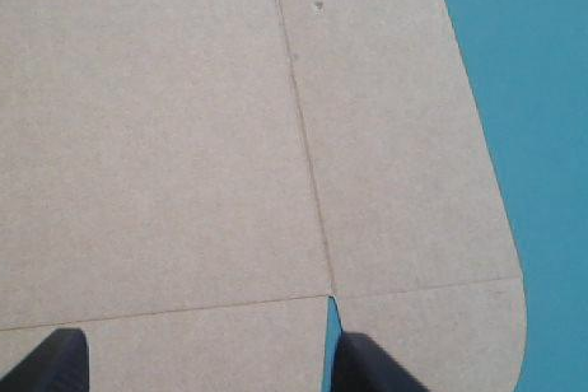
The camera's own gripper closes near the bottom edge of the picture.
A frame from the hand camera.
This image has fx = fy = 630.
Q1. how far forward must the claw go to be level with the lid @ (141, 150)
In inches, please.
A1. About 9.8 inches along the axis.

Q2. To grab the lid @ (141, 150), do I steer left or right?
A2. Left, I think.

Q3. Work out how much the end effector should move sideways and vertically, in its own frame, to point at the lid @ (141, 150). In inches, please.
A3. Go 1.5 inches to the left and 0.9 inches down.

